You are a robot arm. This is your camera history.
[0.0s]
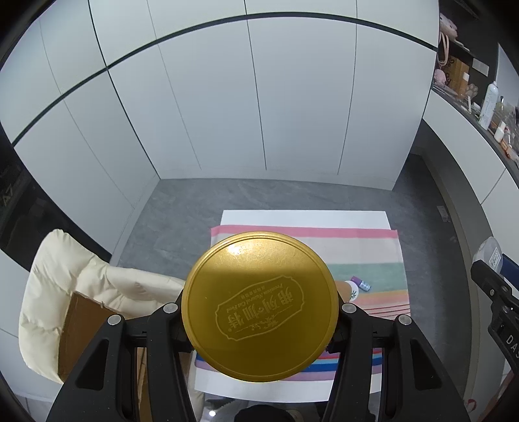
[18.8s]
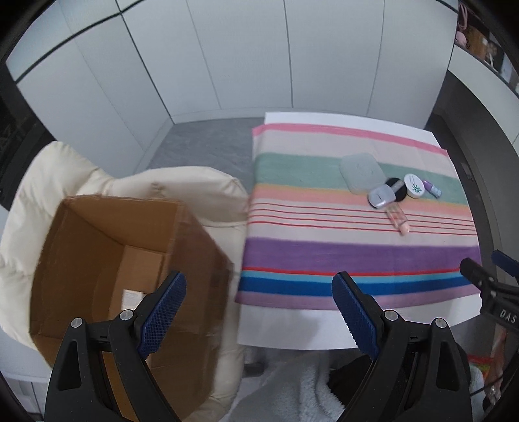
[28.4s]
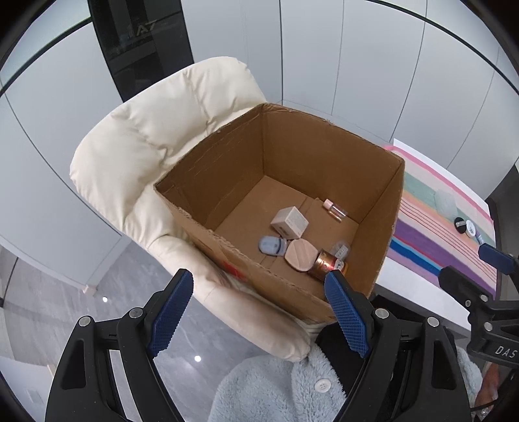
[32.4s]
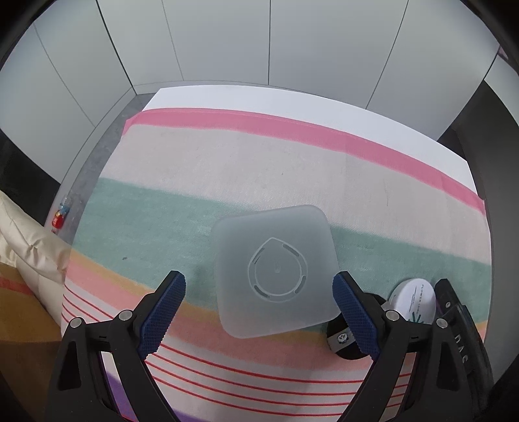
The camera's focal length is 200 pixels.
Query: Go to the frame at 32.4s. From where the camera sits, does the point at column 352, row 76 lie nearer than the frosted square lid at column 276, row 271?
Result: no
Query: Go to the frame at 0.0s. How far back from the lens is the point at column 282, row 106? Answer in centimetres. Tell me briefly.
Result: 90.0 centimetres, roughly.
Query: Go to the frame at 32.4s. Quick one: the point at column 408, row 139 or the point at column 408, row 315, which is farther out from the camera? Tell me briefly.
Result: My answer is the point at column 408, row 139.
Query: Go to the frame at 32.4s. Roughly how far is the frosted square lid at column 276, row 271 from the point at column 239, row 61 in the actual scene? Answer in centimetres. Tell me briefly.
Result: 93.8 centimetres or so.
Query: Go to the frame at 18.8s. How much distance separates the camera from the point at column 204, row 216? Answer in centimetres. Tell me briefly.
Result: Roughly 39.4 centimetres.
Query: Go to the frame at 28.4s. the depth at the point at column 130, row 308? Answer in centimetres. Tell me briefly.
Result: Maybe 75.8 centimetres.
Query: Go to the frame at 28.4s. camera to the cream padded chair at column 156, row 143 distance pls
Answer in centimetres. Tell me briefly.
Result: Estimated at 36.2 centimetres.
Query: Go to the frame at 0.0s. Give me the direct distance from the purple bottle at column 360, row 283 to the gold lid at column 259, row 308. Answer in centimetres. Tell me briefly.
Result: Around 48.2 centimetres.
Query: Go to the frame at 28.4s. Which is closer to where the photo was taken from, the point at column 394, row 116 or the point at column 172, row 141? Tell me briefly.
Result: The nearer one is the point at column 172, row 141.
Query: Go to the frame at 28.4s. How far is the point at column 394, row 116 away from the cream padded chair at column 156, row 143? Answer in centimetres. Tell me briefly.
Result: Approximately 132.7 centimetres.
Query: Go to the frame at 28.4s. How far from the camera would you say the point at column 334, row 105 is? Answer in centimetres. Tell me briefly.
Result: 119.0 centimetres.
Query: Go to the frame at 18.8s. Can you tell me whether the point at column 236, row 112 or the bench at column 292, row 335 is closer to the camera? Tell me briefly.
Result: the bench at column 292, row 335
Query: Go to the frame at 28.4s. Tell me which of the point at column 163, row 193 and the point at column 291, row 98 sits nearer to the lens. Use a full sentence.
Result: It looks like the point at column 163, row 193 is nearer.
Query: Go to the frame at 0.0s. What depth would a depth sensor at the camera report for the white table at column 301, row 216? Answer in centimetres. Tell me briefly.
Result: About 60.3 centimetres from the camera.
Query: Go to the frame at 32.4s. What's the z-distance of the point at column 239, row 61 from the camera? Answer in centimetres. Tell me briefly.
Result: 68.4 centimetres from the camera.
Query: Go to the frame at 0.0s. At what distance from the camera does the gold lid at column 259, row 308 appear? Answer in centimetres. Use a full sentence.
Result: The gold lid at column 259, row 308 sits about 6.5 centimetres away.
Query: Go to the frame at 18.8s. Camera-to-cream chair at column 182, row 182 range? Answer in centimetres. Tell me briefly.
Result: About 33.8 centimetres from the camera.
